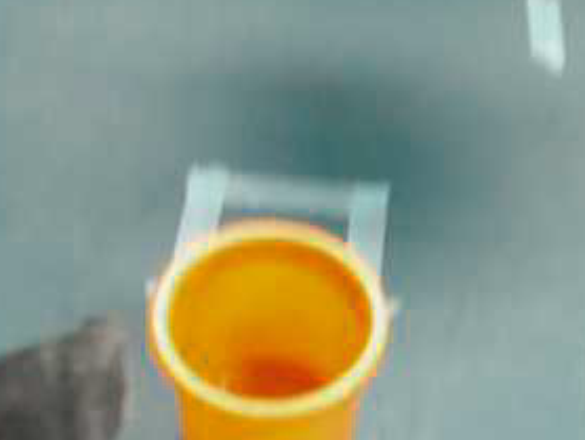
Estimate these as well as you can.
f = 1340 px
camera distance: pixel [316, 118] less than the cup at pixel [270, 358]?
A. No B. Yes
A.
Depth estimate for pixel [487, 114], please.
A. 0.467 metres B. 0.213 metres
A.
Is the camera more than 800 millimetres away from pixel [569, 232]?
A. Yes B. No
B.
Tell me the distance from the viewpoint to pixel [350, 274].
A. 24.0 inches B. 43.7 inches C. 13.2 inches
C.
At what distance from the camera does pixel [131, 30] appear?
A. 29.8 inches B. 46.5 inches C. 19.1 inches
C.
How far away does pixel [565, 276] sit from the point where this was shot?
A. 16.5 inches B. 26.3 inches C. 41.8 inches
A.
